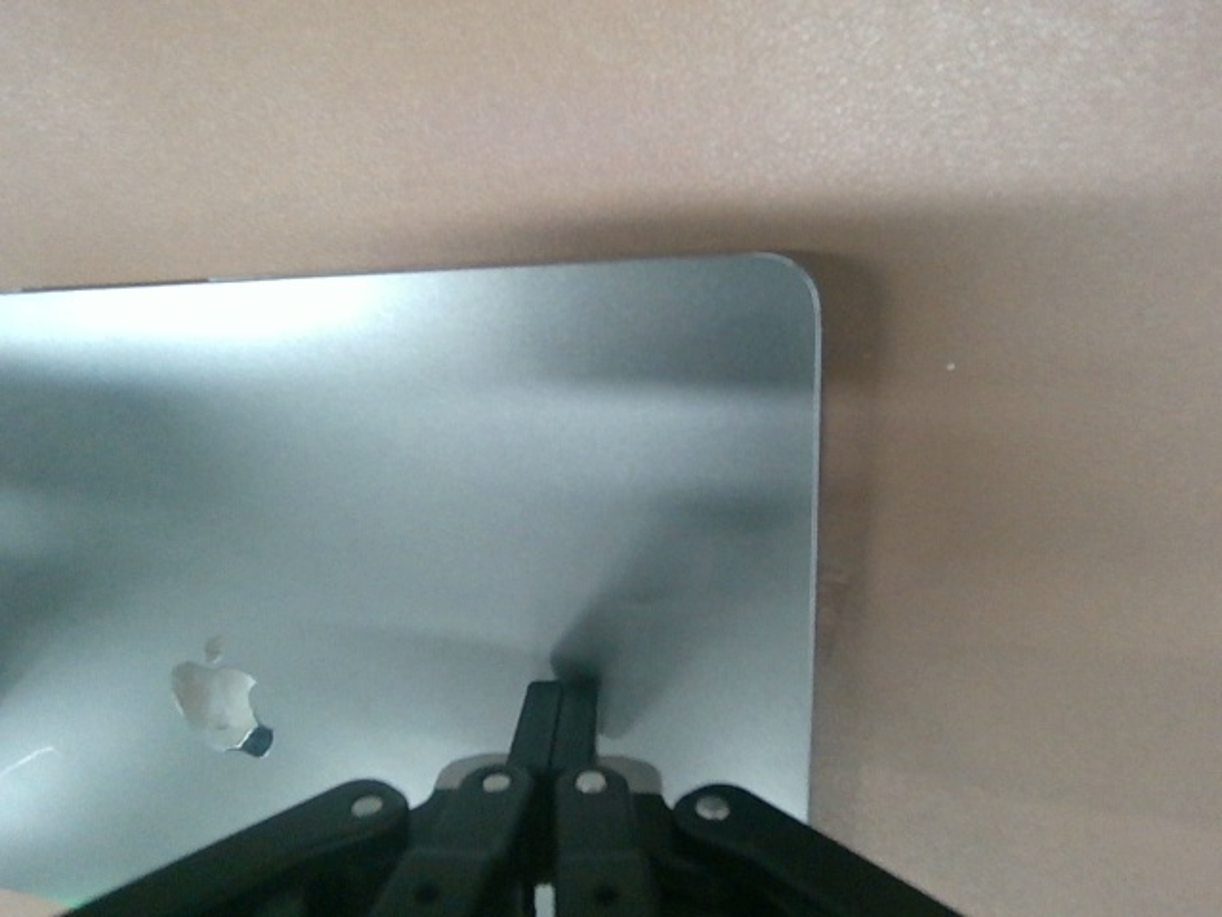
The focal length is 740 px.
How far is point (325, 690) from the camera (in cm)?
18.5
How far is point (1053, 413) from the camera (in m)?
0.126
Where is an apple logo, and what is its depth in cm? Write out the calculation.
Position in the image: (210, 692)
Edge pixels: (191, 661), (262, 756)
Size in pixels = √((262 − 191)² + (756 − 661)²) = 119 px
Real size ≈ 3.2 cm
Depth = focal length × real size / size in pixels = 740 × 3.2 / 119 = 19.9 cm
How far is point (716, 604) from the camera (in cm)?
14.6
